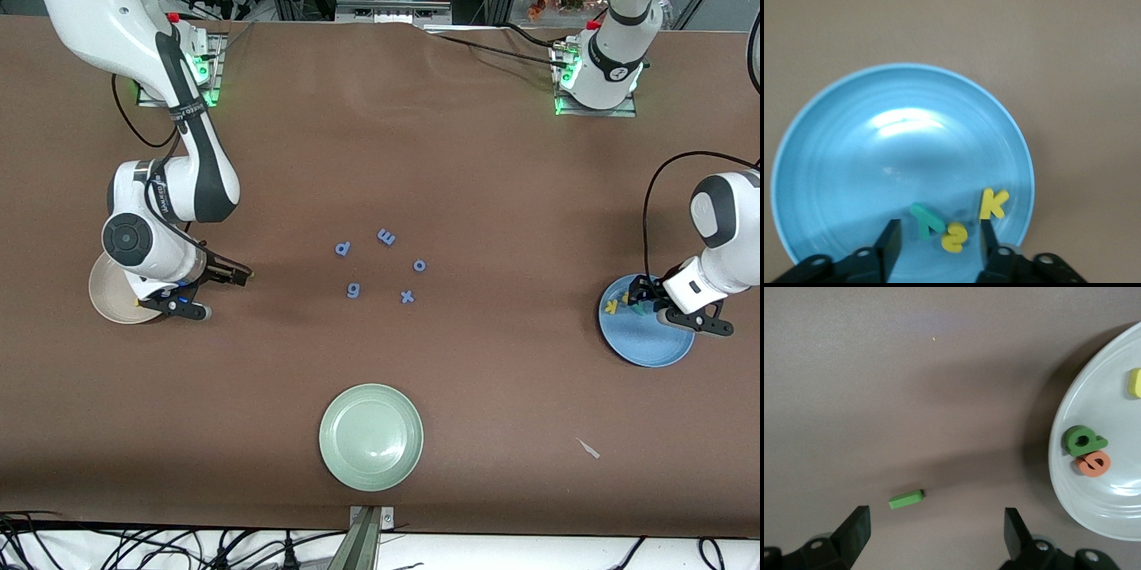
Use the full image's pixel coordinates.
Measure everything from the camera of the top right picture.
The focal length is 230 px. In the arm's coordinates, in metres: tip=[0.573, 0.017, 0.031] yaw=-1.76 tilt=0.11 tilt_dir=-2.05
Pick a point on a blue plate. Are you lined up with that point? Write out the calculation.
Blue plate: pixel (852, 171)
Where the gripper would land: (938, 210)
Gap right in the picture: about -0.070 m
Gap up in the picture: about 0.037 m
Picture right, in the arm's axes = (cos(yaw), sin(yaw)) = (cos(-1.76), sin(-1.76)) = (-0.188, -0.982)
Picture up, in the arm's axes = (-sin(yaw), cos(yaw)) = (0.982, -0.188)
Move = gap right * picture right + gap up * picture up = -0.070 * (-0.188, -0.982) + 0.037 * (0.982, -0.188) = (0.049, 0.062) m
Goal = tip + move = (0.573, 0.017) + (0.049, 0.062) = (0.622, 0.079) m
Distance to move = sqrt(0.049^2 + 0.062^2) = 0.079 m
Lined up (within 0.02 m)? 0.079 >= 0.02, so no
